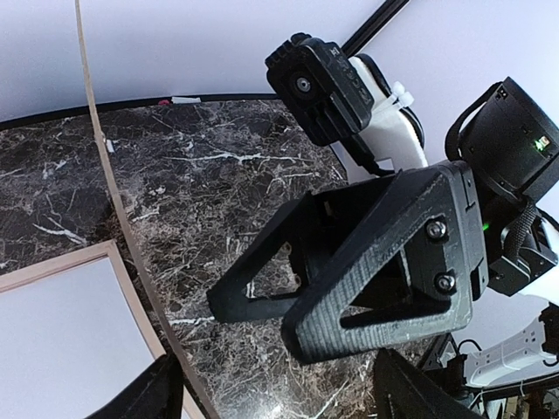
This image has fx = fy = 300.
(1) Estimate the distance from the camera to the spot at pixel <187, 296>.
Solution: 37.7 cm
(2) what depth is the spot at pixel <371, 81> at
Solution: 13.2 cm
(3) I'd like the distance from the camera to the spot at pixel <401, 80>.
Solution: 62.0 cm
(4) What's the distance from my viewpoint to the spot at pixel <181, 214>?
Solution: 42.8 cm
(5) farther from camera: the spot at pixel <186, 228> or the spot at pixel <396, 30>?
Solution: the spot at pixel <396, 30>
